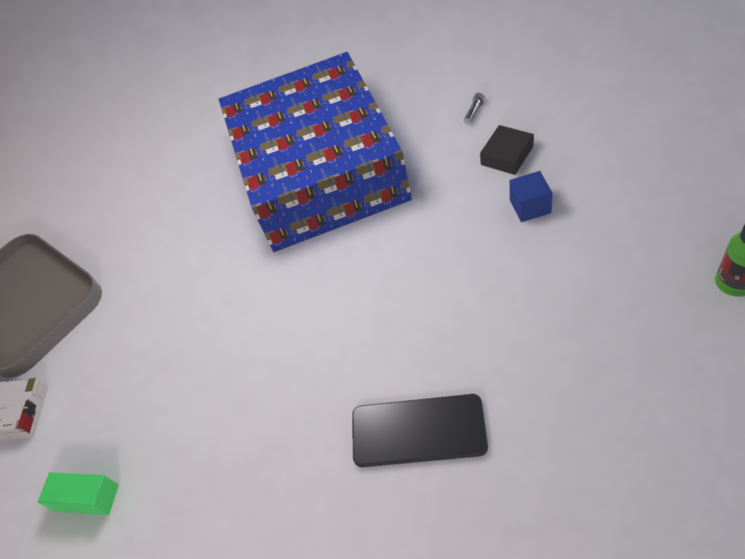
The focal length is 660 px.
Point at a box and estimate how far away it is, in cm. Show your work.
Location: (507, 149)
Opposite edges: (486, 143), (527, 155)
Apparent size = √((527 − 486)² + (155 − 143)²) = 43 px
Actual size ≈ 6.0 cm
Distance = focal length × actual size ÷ apparent size = 660 × 6.0 ÷ 43 = 92.1 cm
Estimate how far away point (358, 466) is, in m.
0.734
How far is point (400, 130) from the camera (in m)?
1.044
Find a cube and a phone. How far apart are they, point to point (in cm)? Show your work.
Cube: pixel (531, 196), depth ≈ 86.2 cm
Phone: pixel (418, 431), depth ≈ 74.1 cm
Difference in the image plane ≈ 31.9 cm
Depth difference = 86.2 − 74.1 = 12.1 cm
Straight-line distance = √(difference in the image plane² + depth difference²) = √(31.9² + 12.1²) = 34.1 cm
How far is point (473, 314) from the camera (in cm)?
82.6
